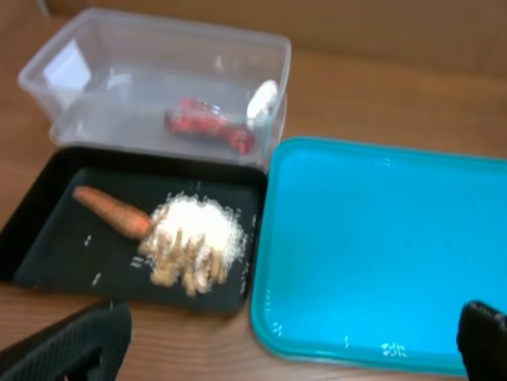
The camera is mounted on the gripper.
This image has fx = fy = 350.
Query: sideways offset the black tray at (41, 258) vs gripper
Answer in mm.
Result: Left: 282 millimeters
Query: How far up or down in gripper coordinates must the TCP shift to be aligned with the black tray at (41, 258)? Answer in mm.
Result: Down: 161 millimeters
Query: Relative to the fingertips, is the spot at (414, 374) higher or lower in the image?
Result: Lower
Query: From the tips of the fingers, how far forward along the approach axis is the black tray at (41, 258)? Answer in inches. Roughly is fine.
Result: 9 inches
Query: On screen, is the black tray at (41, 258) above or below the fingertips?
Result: Above
